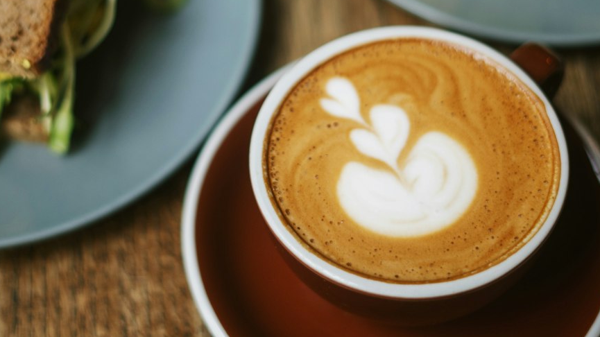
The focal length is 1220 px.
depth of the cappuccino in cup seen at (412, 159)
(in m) 0.368 meters
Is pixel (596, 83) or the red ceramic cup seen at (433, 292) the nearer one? the red ceramic cup seen at (433, 292)
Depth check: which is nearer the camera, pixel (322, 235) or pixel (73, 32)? pixel (322, 235)
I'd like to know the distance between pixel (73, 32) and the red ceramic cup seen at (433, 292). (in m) 0.183 meters
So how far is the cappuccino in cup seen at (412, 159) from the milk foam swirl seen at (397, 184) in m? 0.009 meters
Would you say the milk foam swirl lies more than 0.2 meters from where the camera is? yes
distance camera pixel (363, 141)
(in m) 0.373 meters
